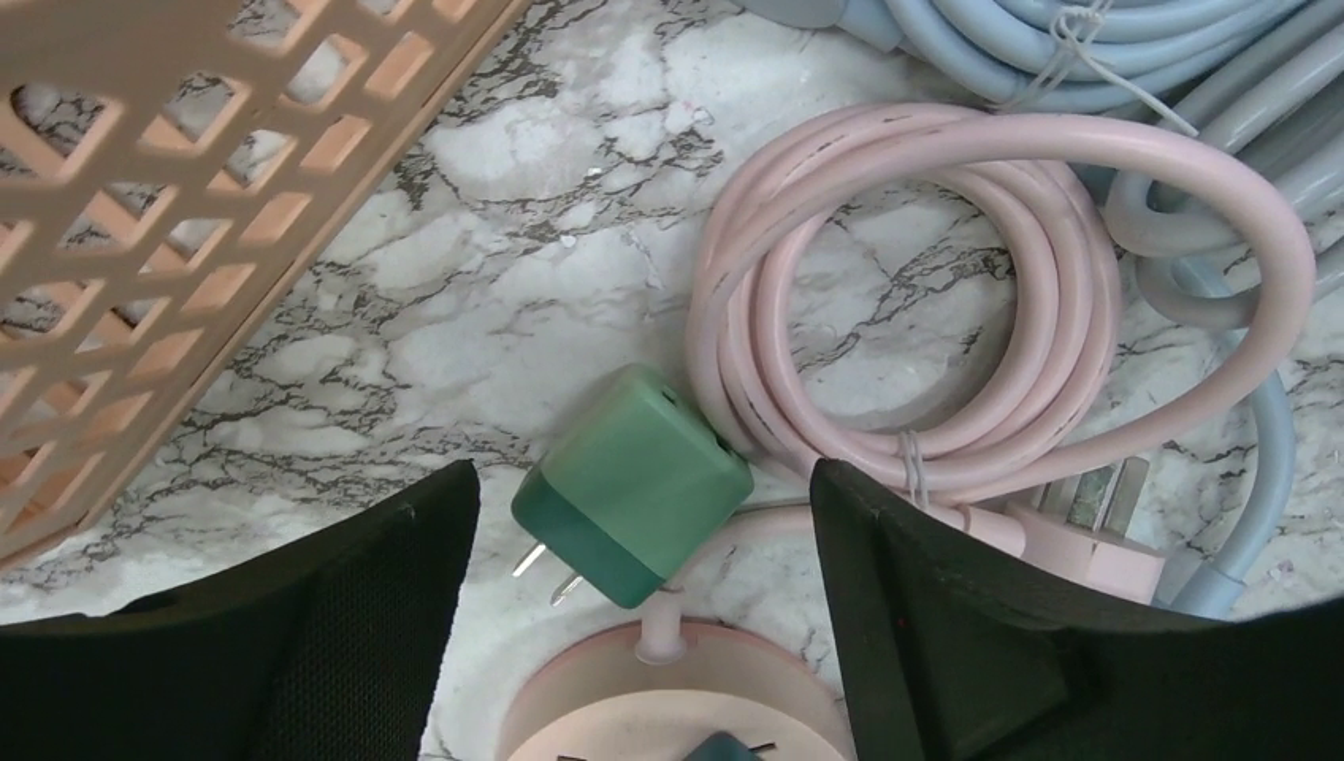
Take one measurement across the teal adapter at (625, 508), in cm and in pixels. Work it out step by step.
True span ≈ 4.1 cm
Edge pixels: (554, 444), (684, 562)
Span in pixels = √((684 - 554)² + (562 - 444)²) = 176 px
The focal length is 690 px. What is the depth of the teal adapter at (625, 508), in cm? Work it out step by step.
Depth = focal length · true span / span in pixels = 690 · 4.1 / 176 = 16.1 cm
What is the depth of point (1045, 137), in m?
0.107
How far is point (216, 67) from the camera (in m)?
0.093
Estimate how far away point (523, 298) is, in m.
0.173
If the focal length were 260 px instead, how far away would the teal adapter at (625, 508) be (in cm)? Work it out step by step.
Depth = focal length · true span / span in pixels = 260 · 4.1 / 176 = 6.1 cm
